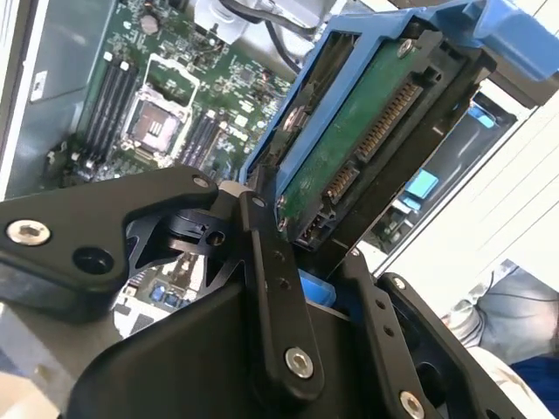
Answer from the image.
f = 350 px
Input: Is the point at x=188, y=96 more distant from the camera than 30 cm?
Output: yes
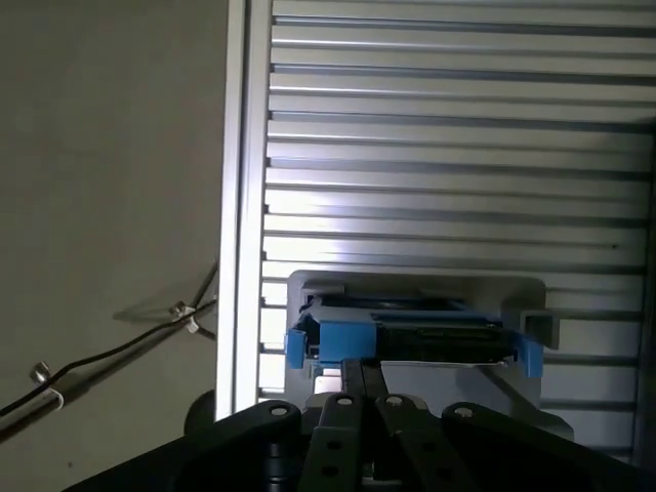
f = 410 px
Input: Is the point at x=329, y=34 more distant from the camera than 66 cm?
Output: no
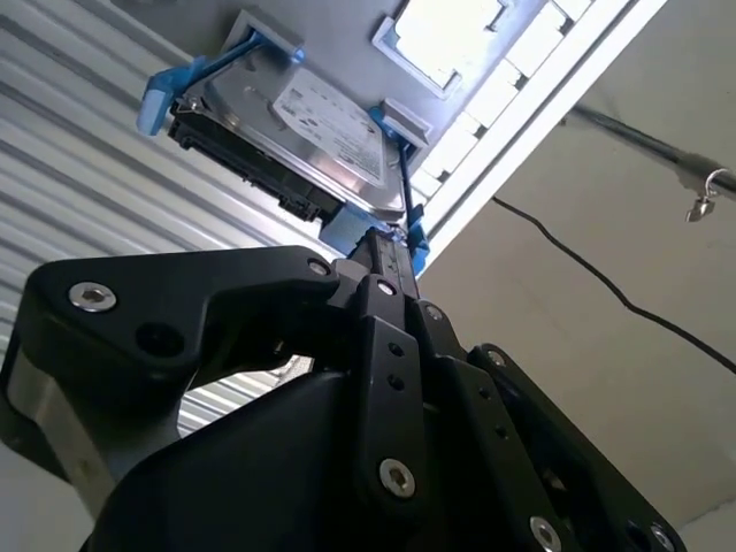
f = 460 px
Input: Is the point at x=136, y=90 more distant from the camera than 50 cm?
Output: no
